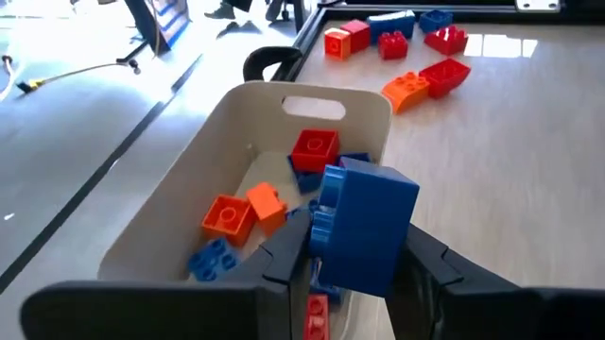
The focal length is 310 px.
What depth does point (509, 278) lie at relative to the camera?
0.707ft

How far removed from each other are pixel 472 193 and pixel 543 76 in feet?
0.68

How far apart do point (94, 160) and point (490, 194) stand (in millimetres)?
1917

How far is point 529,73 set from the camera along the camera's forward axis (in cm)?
36.0

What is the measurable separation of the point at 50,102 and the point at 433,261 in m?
2.77

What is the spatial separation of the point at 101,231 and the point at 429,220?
4.829 feet

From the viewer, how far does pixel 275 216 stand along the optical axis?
236mm

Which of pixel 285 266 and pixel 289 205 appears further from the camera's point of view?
pixel 289 205

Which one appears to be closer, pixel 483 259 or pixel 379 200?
pixel 379 200

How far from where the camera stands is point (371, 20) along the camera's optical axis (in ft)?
1.39

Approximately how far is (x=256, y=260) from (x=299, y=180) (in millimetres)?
193

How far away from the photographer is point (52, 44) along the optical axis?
2746 millimetres

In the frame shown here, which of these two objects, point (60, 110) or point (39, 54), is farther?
point (39, 54)

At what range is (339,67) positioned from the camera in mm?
412

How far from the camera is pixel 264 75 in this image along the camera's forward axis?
0.41m

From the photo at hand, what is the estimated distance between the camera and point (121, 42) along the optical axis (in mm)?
2613

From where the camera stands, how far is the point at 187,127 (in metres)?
1.74

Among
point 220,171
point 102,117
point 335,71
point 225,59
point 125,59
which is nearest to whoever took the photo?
point 220,171

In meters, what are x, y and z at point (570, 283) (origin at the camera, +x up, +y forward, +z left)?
(-0.076, 0.209, -0.183)

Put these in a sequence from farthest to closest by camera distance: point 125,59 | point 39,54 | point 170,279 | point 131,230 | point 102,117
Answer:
point 39,54
point 125,59
point 102,117
point 170,279
point 131,230

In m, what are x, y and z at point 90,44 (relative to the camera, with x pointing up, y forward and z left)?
(1.129, 2.660, 1.890)

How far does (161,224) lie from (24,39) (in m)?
3.95

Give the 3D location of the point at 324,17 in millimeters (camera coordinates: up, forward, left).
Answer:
(253, 494, -32)
